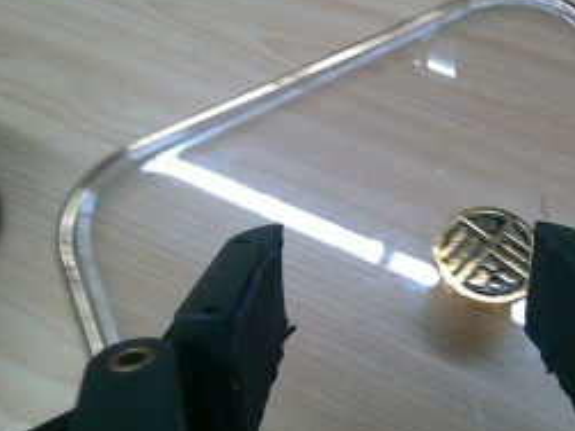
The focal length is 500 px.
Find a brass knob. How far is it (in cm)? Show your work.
Position in the image: (482, 251)
Endpoints: (474, 298), (489, 207)
Span in pixels = √((489 − 474)² + (298 − 207)²) = 92 px
Real span ≈ 3.0 cm
Distance from the camera = focal length × real span ÷ span in pixels = 500 × 3.0 ÷ 92 = 16.3 cm
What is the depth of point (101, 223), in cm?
19.8
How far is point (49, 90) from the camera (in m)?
0.238
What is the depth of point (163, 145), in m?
0.216
